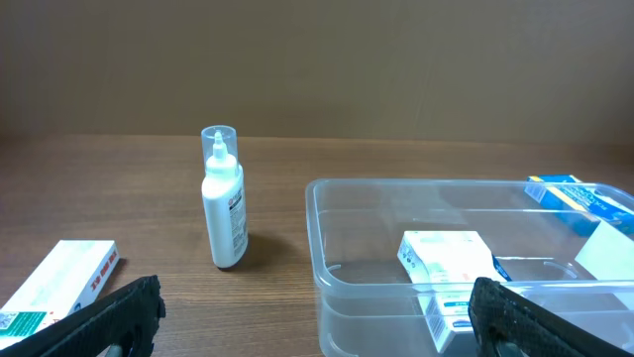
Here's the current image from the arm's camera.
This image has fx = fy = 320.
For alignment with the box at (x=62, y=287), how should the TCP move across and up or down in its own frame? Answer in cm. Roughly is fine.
Left by 21 centimetres, down by 13 centimetres
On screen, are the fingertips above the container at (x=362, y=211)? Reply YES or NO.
NO
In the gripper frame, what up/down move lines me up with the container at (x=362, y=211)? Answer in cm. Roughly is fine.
Down by 10 centimetres
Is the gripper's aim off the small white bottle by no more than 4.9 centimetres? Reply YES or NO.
NO
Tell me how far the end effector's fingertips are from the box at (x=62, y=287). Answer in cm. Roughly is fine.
Approximately 28 centimetres
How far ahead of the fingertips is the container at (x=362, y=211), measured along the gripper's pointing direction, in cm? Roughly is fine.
Approximately 20 centimetres
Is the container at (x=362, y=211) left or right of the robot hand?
Right
